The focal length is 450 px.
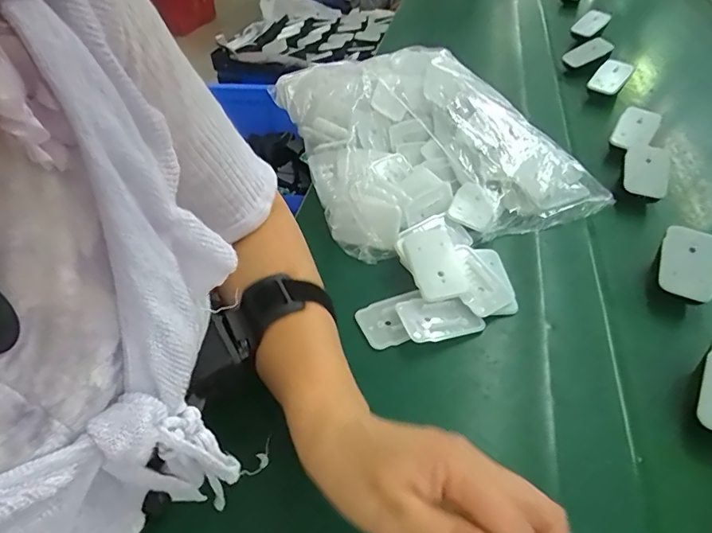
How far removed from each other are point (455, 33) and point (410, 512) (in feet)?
3.474

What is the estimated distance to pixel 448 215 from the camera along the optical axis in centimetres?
45.5

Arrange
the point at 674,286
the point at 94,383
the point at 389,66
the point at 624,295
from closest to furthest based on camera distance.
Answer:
the point at 94,383, the point at 674,286, the point at 624,295, the point at 389,66

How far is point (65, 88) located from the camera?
0.163 meters

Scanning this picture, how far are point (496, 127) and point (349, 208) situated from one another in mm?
189

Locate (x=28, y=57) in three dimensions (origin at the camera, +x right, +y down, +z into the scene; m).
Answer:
(-0.114, -0.073, 0.158)

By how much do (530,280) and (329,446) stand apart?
0.871 feet

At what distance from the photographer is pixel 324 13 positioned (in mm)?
1214

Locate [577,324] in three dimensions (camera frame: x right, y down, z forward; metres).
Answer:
(0.231, 0.060, 0.474)

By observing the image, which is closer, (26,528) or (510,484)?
(26,528)

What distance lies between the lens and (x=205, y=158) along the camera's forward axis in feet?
0.882

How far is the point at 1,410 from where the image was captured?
0.159 m

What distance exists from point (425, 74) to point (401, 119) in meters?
0.073

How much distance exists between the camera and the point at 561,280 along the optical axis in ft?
1.534

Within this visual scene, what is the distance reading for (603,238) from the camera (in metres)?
0.472

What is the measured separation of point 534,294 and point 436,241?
9.8 cm

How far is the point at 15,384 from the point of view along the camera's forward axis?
0.164 metres

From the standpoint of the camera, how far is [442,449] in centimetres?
20.5

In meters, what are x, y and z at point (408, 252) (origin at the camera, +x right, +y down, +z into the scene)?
(0.047, -0.012, 0.399)

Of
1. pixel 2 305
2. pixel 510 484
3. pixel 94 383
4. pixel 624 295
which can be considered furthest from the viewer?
pixel 624 295

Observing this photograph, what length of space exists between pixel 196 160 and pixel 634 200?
0.433 meters

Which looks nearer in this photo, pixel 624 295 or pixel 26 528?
pixel 26 528

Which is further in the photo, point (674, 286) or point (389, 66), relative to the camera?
point (389, 66)
